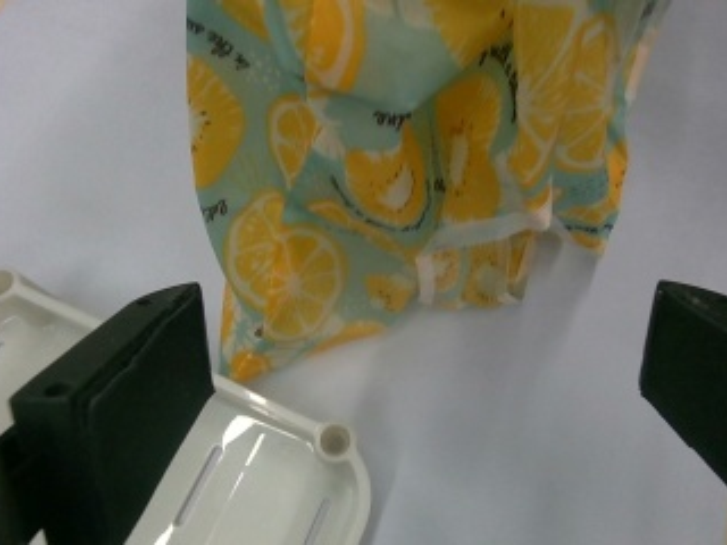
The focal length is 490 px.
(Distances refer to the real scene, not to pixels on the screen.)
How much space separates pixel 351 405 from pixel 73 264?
16.3 centimetres

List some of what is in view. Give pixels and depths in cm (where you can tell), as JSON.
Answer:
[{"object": "cloth", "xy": [396, 171]}, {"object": "tray", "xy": [271, 453], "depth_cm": 22.7}]

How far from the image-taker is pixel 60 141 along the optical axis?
29.0 centimetres

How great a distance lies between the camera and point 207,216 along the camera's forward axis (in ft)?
0.585

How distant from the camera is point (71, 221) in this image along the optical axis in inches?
10.68

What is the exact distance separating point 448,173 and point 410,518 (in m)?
0.156

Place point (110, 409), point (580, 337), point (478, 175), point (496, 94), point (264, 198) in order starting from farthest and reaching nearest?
point (580, 337) → point (264, 198) → point (478, 175) → point (496, 94) → point (110, 409)

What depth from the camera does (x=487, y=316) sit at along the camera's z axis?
0.845 feet

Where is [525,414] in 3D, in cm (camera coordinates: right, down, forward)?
(8.1, 7.0, 24.1)

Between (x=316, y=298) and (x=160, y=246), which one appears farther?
(x=160, y=246)

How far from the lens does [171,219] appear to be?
10.81 inches

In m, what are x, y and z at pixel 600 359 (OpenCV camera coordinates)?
(0.124, 0.046, 0.254)

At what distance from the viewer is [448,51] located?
4.47 inches

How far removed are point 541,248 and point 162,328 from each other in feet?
0.781

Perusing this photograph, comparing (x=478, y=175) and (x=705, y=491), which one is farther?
(x=705, y=491)

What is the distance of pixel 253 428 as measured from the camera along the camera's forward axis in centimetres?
23.1

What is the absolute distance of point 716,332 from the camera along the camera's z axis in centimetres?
7.5
